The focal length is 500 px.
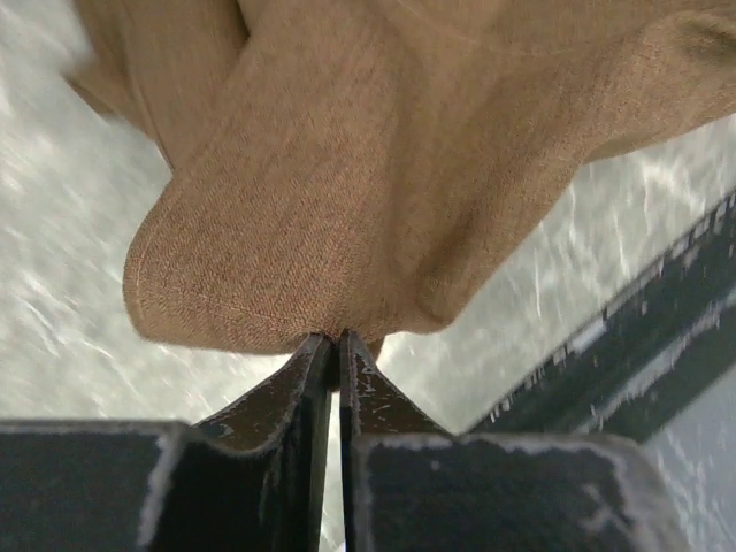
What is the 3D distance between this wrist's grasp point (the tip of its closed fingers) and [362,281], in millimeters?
29

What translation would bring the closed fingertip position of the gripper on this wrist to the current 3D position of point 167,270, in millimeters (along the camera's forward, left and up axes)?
(3, 52, 20)

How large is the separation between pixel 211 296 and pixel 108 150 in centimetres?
19.0

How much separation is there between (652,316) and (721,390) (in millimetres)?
97

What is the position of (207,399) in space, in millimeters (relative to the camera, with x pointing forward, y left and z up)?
(339, 111, -86)

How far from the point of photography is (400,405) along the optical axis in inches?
3.45

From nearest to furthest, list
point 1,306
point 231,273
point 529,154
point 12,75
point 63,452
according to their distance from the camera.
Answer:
1. point 63,452
2. point 231,273
3. point 529,154
4. point 12,75
5. point 1,306

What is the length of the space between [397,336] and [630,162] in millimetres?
203

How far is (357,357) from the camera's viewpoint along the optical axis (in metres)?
0.11

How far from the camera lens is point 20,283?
301mm

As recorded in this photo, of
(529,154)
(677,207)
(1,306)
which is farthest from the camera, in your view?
(677,207)

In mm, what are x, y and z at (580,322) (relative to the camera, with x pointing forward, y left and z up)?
(374, -158, -35)

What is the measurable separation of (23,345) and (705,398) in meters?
0.51

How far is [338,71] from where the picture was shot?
0.17m

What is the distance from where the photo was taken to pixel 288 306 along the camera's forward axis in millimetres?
160

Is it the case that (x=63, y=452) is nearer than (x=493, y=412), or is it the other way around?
(x=63, y=452)

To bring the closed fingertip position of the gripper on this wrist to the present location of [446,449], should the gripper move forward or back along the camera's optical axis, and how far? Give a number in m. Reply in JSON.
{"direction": "back", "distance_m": 0.116}

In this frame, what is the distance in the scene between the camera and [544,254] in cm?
35.5

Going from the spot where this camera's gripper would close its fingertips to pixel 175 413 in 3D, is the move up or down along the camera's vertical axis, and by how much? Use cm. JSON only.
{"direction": "down", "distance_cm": 7.7}

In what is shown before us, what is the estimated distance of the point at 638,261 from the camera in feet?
1.21

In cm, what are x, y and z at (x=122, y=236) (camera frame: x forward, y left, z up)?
(30.4, 15.3, 2.5)

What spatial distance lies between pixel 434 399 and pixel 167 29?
29.1cm

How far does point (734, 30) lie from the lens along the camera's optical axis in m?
0.21

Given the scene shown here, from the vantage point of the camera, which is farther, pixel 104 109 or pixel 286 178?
pixel 104 109

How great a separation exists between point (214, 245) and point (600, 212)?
0.29m

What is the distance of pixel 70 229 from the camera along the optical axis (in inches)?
11.74

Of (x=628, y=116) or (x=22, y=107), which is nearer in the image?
(x=628, y=116)
